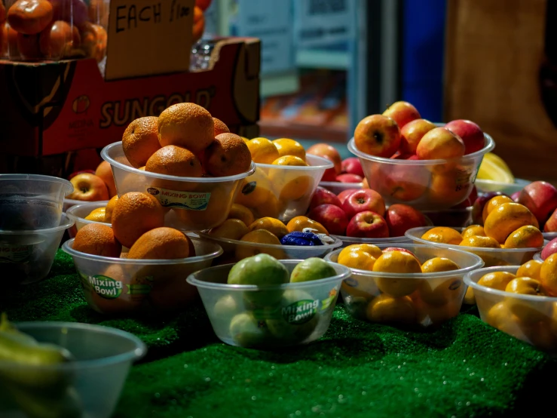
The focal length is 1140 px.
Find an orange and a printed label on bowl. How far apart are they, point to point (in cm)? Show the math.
Orange: pixel (160, 245), depth ≈ 140.0 cm
Printed label on bowl: pixel (181, 198), depth ≈ 144.7 cm
Offset in the image plane ≈ 6.2 cm
Depth offset = 144.7 - 140.0 = 4.7 cm
Distance = √(offset in the image plane² + depth offset²) = √(6.2² + 4.7²) = 7.8 cm
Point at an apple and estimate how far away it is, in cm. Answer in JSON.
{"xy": [440, 145], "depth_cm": 168.3}
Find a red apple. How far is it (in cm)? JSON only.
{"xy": [364, 202], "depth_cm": 169.2}
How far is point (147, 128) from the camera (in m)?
1.489
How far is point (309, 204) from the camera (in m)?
1.707
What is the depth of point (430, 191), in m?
1.724
